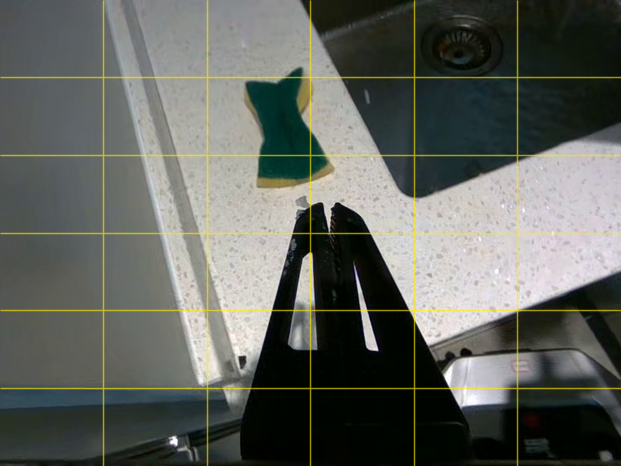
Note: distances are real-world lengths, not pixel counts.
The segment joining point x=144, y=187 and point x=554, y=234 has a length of 29.2 centimeters.
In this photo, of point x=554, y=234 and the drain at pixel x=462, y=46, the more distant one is the drain at pixel x=462, y=46.
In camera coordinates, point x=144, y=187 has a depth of 29.3 centimeters.
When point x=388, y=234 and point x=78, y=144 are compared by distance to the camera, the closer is point x=78, y=144.
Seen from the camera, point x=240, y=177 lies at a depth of 35.2 centimeters.
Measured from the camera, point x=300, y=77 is 35.3 centimeters away.
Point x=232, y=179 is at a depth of 35.2 centimeters.
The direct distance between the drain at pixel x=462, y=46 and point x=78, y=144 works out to 58.7 centimeters.
